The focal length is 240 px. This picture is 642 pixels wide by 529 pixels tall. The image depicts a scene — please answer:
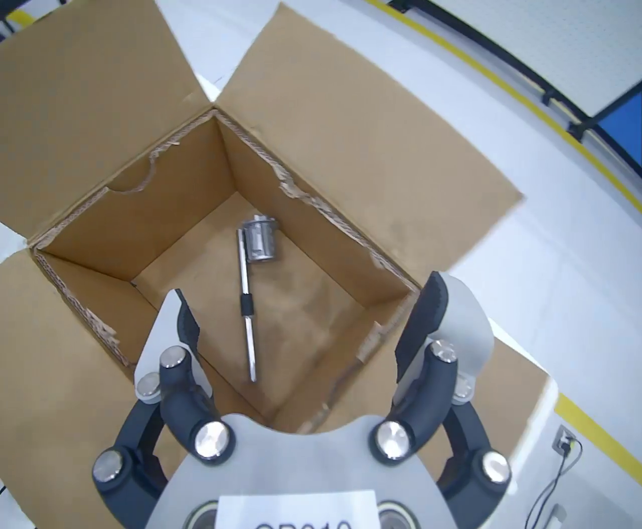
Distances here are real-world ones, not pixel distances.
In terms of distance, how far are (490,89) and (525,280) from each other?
1247 mm

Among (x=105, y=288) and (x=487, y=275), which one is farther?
(x=487, y=275)

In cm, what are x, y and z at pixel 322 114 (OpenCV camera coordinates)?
(0.7, -15.4, 23.2)

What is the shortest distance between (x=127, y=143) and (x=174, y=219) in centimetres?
12.7

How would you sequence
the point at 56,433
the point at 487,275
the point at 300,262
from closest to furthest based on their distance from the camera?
the point at 56,433, the point at 300,262, the point at 487,275

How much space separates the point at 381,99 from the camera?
0.217 metres

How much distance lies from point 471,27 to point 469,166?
2087mm

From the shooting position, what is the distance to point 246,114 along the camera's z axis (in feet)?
0.820

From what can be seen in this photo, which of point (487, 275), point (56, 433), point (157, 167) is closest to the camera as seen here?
point (56, 433)

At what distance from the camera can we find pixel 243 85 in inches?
9.67

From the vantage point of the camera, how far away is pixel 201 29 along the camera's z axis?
1.256m

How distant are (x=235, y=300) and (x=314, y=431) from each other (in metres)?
0.218

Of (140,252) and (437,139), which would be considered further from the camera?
(140,252)

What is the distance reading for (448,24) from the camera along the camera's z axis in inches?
56.17

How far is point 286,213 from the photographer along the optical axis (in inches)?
12.60

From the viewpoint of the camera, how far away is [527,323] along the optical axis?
1097 millimetres

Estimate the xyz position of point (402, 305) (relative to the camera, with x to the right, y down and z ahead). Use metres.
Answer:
(0.084, 0.035, 0.236)

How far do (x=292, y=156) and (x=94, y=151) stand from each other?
0.602 ft

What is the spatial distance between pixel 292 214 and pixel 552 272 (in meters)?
1.526

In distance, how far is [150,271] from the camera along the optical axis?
1.181ft

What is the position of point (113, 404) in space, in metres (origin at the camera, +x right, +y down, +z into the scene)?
(-0.154, 0.100, 0.181)

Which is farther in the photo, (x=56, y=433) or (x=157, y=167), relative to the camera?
(x=157, y=167)

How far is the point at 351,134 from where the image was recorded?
0.749 ft
